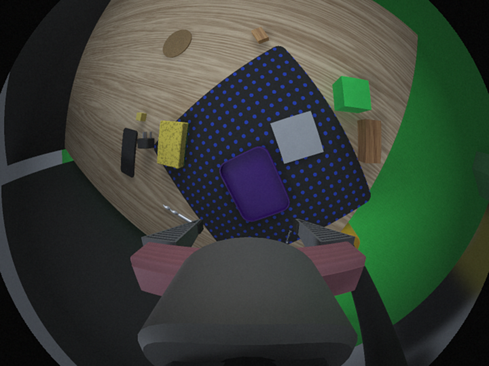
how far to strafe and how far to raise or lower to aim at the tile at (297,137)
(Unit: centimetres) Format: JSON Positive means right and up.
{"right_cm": 10.3, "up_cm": 12.1}
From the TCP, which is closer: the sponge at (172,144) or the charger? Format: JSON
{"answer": "sponge"}
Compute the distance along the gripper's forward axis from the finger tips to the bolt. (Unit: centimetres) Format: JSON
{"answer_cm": 21.6}
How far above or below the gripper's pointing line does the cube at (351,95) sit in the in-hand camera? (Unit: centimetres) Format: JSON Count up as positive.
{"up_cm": 19.7}
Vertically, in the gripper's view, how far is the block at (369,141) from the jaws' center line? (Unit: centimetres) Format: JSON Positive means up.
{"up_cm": 11.7}
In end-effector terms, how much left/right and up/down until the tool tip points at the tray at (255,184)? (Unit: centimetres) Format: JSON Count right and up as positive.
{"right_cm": 1.6, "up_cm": 1.6}
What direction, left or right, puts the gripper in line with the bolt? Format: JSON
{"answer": "right"}
